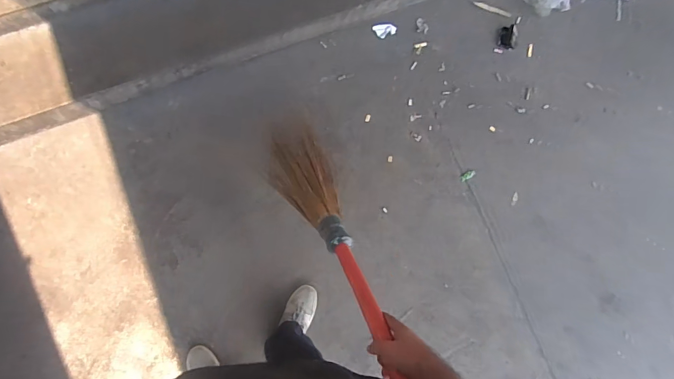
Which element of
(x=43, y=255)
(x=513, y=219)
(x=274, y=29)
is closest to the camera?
(x=43, y=255)

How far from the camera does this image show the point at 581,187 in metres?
1.769

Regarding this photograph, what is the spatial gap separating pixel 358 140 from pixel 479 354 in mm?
991

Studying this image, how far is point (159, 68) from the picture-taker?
139.1cm

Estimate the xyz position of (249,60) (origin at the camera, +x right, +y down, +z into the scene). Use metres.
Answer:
(-0.353, -0.510, 1.531)

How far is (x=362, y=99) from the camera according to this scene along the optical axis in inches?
64.81

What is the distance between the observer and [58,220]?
131.9cm

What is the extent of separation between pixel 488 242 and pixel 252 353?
1.040 metres

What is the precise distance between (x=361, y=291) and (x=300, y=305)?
2.223ft

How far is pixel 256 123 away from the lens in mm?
1540

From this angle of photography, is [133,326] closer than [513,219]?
Yes

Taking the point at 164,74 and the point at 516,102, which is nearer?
the point at 164,74

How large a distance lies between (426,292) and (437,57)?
98.6cm

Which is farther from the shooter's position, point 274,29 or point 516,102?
point 516,102

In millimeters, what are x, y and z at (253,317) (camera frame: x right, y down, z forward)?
(-313, 480, 1422)

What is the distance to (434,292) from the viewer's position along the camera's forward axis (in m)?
1.593

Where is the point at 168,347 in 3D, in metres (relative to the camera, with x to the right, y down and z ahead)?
(-0.608, 0.571, 1.341)

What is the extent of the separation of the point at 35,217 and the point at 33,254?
134mm

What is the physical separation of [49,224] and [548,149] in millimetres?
1995

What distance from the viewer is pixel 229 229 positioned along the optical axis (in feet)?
4.683

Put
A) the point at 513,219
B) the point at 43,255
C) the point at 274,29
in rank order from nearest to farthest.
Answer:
the point at 43,255
the point at 274,29
the point at 513,219

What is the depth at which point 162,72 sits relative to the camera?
4.588 ft

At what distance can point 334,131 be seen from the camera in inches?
63.37
